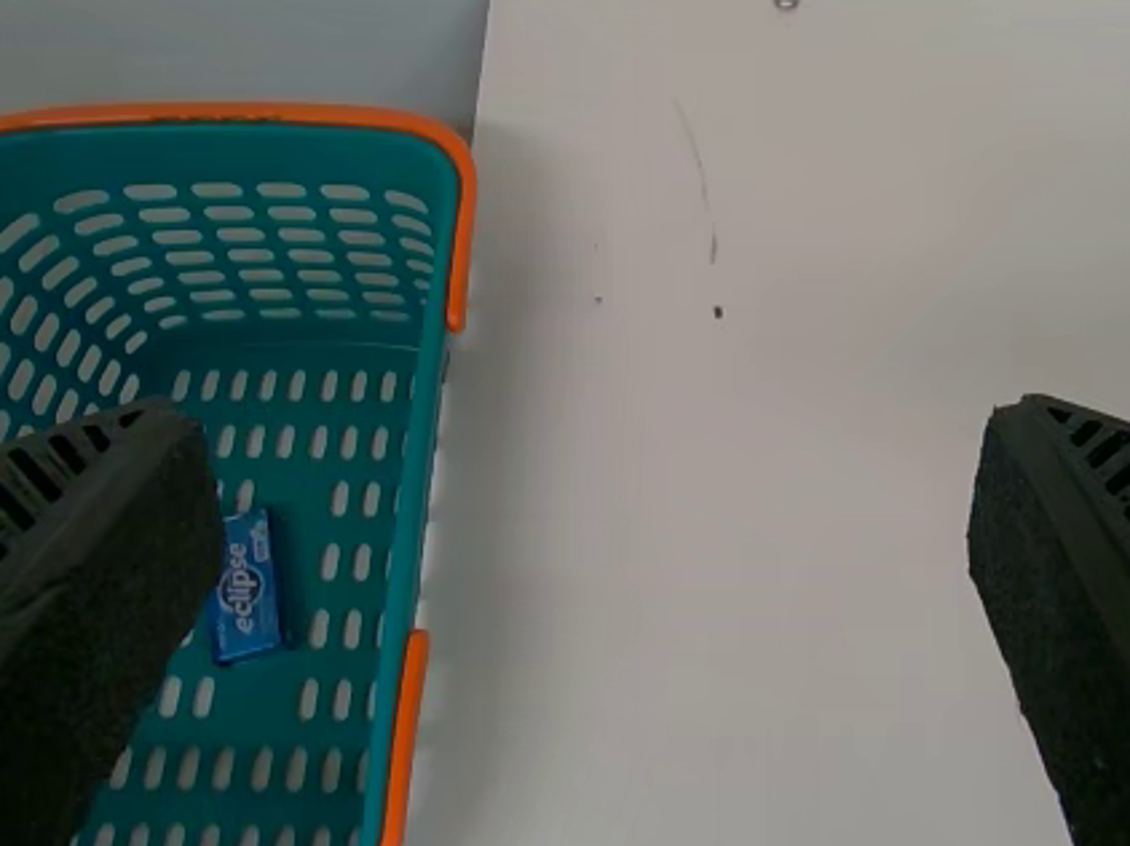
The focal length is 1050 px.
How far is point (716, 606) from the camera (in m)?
0.440
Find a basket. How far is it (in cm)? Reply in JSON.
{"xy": [250, 263], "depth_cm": 58.8}
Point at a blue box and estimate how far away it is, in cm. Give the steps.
Position in the image: (245, 603)
Opposite edges: (239, 516), (248, 657)
Span in pixels = √((248 − 239)² + (657 − 516)²) = 141 px
Actual span ≈ 7.6 cm
Depth = focal length × actual span ÷ span in pixels = 1050 × 7.6 ÷ 141 = 56.6 cm
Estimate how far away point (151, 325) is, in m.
0.616
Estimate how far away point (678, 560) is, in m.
0.449
